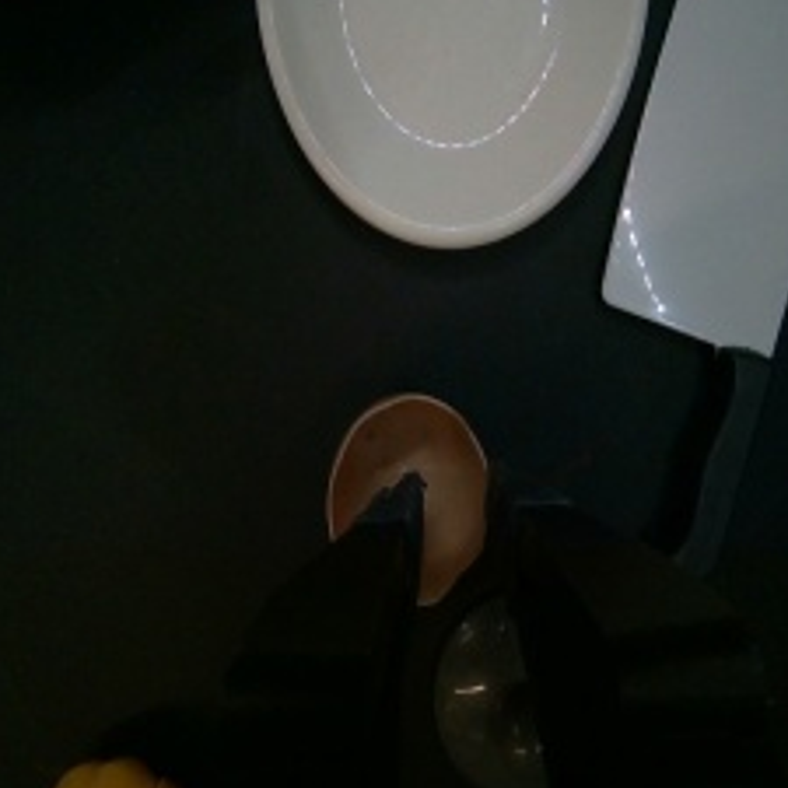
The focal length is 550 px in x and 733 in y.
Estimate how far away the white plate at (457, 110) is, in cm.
15.0
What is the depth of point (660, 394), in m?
0.166
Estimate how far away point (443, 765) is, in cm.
18.2
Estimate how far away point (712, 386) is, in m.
0.164
